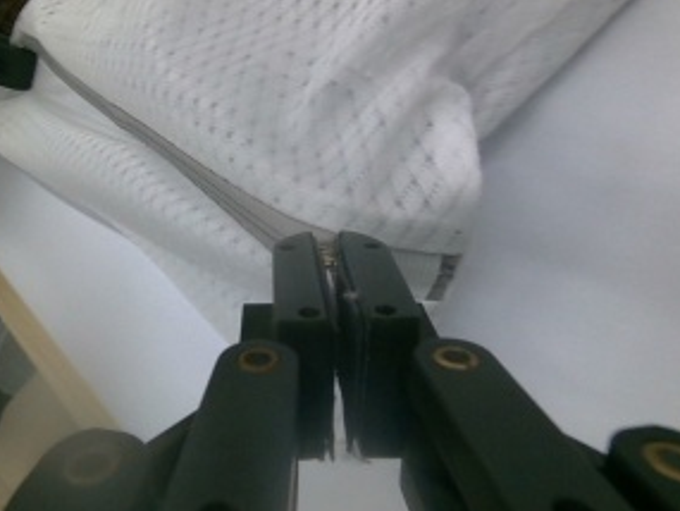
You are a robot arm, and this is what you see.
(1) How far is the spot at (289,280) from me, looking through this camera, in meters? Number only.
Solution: 0.090
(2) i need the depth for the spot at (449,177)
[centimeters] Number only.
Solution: 12.5
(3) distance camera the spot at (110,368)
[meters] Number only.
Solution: 0.232
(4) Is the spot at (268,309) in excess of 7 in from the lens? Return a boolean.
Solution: false
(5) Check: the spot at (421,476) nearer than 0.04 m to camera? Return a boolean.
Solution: false
